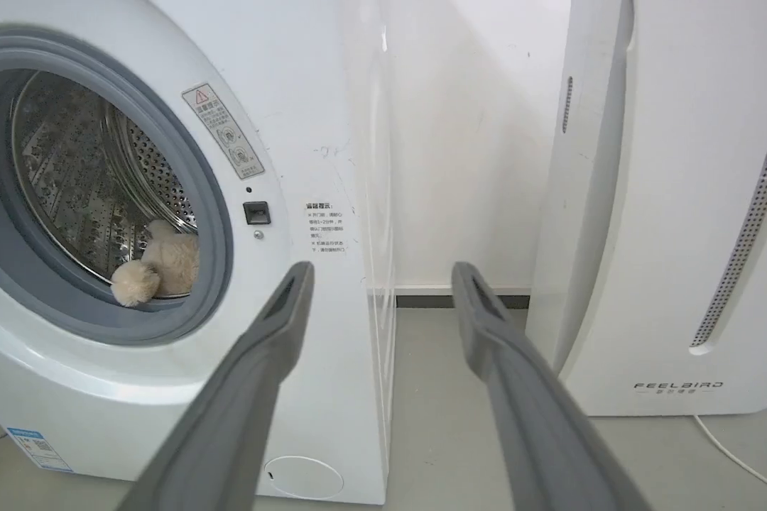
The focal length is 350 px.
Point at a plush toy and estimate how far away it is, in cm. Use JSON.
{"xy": [161, 275], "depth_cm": 50.1}
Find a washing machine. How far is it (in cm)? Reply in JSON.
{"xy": [148, 126], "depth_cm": 28.8}
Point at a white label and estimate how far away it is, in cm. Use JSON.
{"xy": [199, 96], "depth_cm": 27.8}
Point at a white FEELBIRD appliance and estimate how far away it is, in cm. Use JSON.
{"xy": [682, 302], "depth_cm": 47.9}
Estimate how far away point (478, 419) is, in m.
0.648
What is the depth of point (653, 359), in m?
0.533
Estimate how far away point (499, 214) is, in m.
0.804
